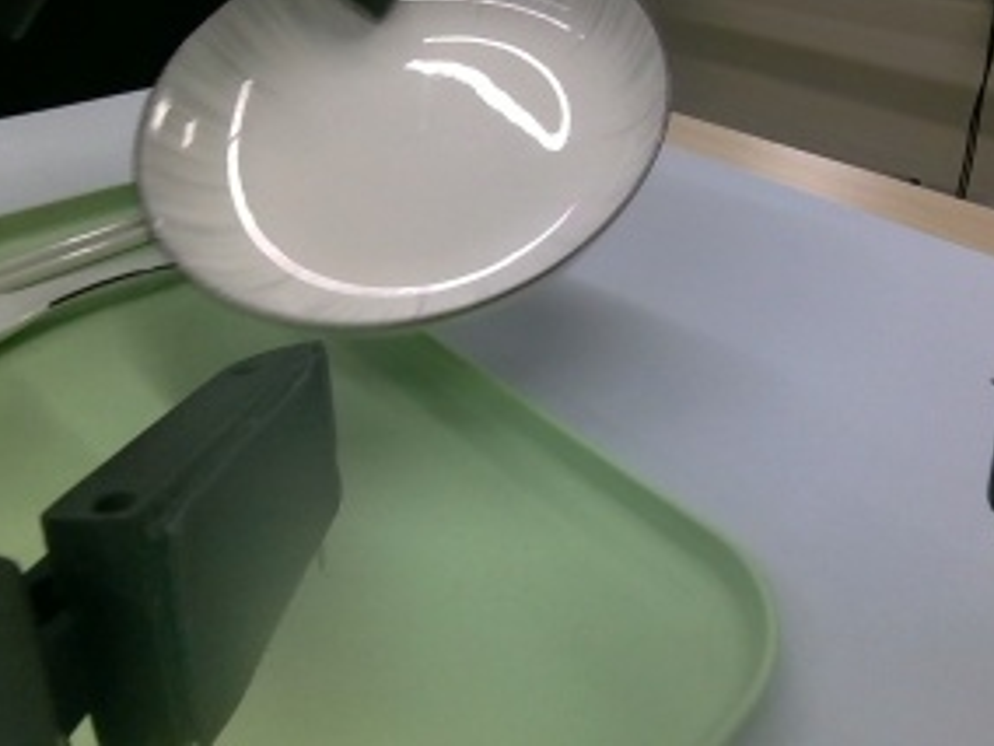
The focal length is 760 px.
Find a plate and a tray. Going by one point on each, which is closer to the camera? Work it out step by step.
Plate: pixel (397, 117), depth ≈ 27.7 cm
Tray: pixel (558, 604), depth ≈ 19.7 cm
Comparison: 19.7 < 27.7
Closer: tray
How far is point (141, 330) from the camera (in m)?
0.292
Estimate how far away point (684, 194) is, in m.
0.405
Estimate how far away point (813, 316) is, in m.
0.313
